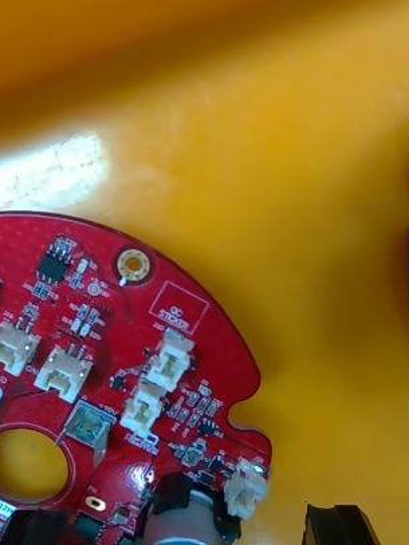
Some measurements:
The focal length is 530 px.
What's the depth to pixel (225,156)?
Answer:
11 centimeters.
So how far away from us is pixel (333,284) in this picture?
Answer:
12 centimeters.
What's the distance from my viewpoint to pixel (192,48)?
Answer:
11 centimeters.
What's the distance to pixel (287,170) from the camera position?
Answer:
11 centimeters.
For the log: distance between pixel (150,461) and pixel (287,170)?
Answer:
7 centimeters.
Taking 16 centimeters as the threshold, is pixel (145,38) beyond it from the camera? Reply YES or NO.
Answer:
NO.
